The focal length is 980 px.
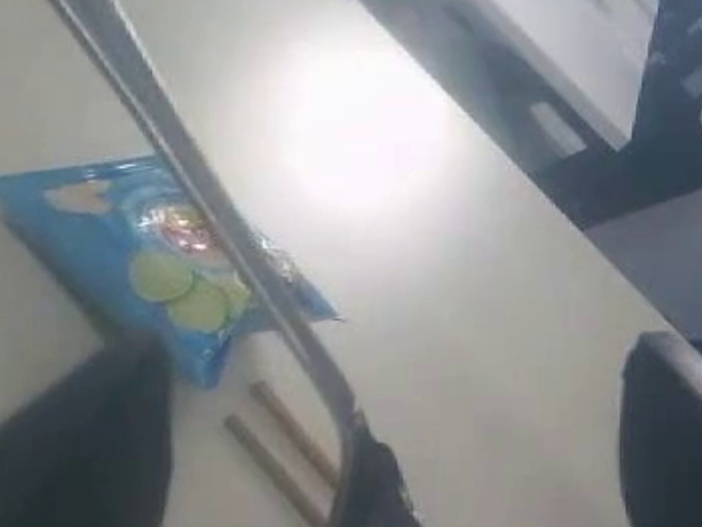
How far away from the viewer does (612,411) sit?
0.735 m

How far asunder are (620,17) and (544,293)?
1163 millimetres

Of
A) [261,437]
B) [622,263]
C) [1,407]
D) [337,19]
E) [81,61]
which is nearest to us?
[1,407]

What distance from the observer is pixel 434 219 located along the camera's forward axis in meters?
0.725

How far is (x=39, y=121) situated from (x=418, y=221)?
0.967 ft

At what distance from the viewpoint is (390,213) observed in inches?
26.74

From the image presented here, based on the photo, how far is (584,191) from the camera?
1912 millimetres

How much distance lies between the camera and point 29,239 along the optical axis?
43.1 cm

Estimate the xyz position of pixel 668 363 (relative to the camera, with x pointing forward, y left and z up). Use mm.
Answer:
(106, -34, -11)

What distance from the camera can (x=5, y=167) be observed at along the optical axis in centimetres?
45.8

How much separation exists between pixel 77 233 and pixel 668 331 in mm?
647

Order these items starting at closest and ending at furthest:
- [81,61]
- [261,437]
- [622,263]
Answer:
[261,437], [81,61], [622,263]

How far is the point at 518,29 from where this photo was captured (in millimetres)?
1236

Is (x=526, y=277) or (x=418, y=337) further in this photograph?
(x=526, y=277)

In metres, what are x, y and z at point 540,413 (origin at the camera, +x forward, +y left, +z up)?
(0.658, -0.125, -0.098)

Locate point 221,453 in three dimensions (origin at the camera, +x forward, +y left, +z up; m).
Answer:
(0.443, 0.055, -0.081)

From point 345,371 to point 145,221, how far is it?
15.0cm

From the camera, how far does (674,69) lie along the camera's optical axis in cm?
167.6

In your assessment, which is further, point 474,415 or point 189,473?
point 474,415

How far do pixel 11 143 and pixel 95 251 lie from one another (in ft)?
0.289

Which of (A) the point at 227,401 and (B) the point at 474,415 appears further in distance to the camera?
(B) the point at 474,415

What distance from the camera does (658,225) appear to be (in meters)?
1.896

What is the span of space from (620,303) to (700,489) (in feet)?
2.670
